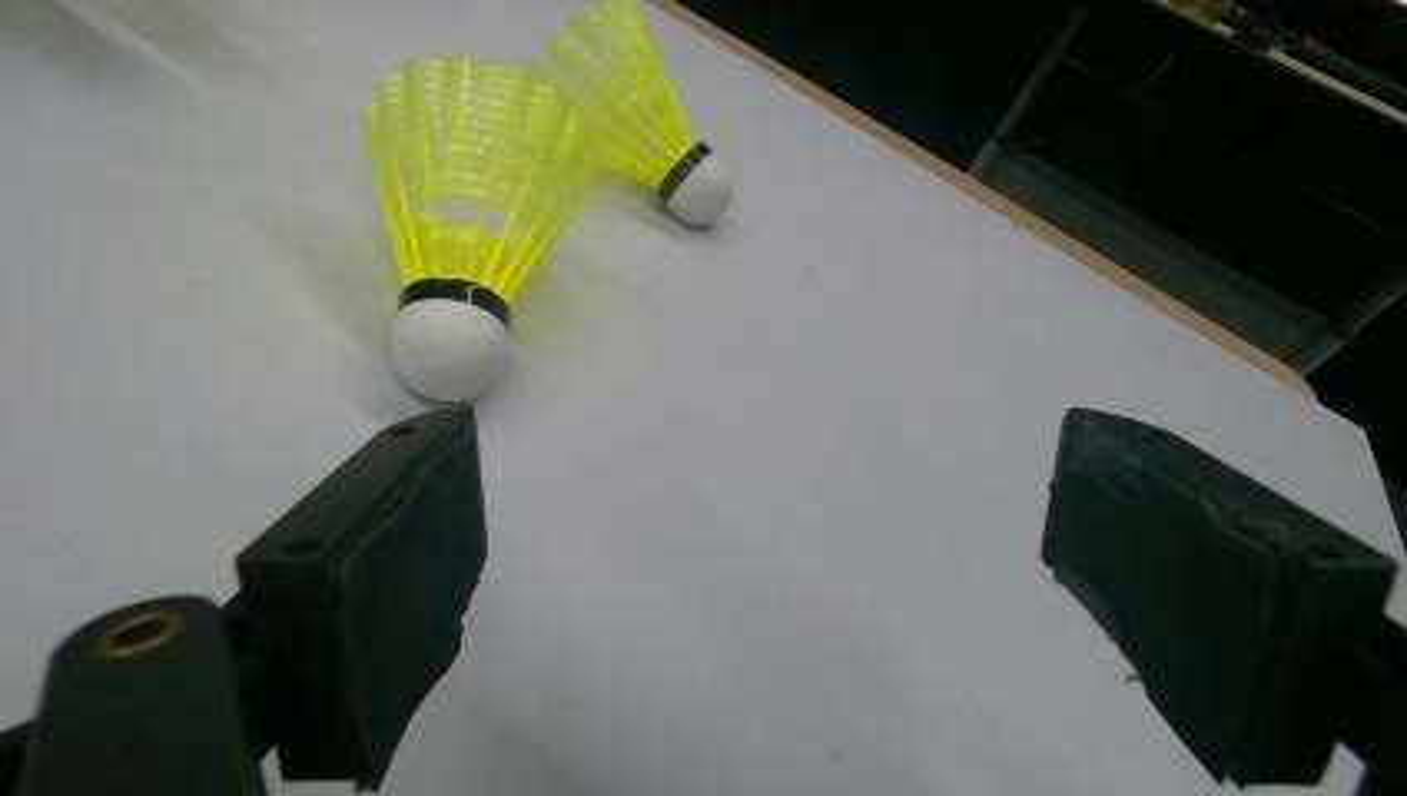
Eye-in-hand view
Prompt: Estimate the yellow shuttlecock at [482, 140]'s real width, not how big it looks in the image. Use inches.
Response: 1.9 in

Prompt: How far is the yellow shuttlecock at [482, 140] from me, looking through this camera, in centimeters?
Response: 17.8 cm

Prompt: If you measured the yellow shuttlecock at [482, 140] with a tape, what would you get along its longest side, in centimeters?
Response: 7.5 cm

